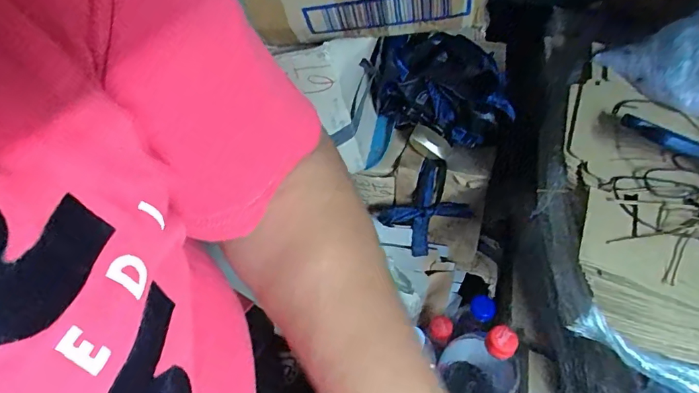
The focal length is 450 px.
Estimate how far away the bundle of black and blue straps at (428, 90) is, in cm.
53.0
